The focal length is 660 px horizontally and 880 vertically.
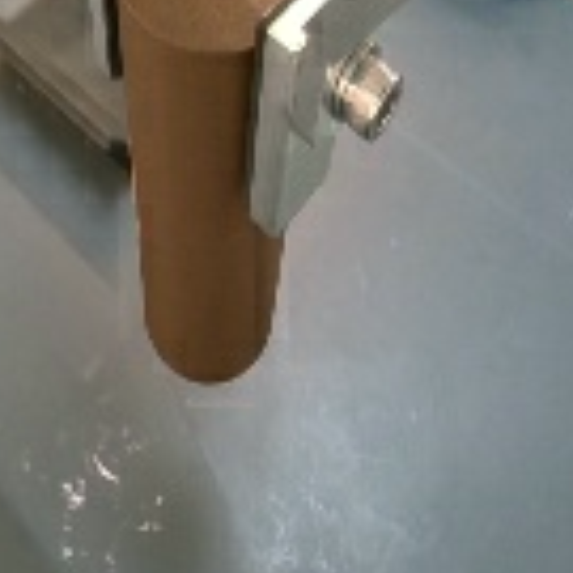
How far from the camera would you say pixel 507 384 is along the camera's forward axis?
0.318 metres

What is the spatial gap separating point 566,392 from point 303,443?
119 millimetres

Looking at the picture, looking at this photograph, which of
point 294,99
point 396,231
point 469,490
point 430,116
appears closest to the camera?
point 294,99

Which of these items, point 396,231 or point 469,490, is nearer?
point 469,490

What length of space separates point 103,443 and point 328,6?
0.215m

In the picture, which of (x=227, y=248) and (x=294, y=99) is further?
(x=227, y=248)

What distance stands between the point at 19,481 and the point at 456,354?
0.201 m

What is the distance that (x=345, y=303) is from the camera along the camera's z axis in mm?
326

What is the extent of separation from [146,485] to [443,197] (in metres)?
0.187

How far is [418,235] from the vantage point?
0.346 metres

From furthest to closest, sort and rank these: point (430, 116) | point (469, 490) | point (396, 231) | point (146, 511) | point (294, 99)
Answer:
point (430, 116) → point (396, 231) → point (469, 490) → point (146, 511) → point (294, 99)

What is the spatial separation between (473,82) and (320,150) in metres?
0.289

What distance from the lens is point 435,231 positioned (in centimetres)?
34.8

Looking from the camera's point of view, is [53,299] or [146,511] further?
[53,299]

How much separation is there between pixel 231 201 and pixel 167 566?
166 millimetres

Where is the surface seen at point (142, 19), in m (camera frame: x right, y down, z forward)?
(-0.025, -0.036, 0.114)

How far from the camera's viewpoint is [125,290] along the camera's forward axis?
1.036ft

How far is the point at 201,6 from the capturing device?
0.380 ft

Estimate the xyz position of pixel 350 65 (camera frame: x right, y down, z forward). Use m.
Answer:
(0.011, -0.028, 0.115)

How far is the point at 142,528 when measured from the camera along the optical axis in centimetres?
27.3

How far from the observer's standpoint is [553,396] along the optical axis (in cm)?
31.8

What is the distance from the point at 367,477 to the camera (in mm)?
293

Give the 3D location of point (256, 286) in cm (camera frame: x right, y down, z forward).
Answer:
(-0.8, 0.0, 16.7)
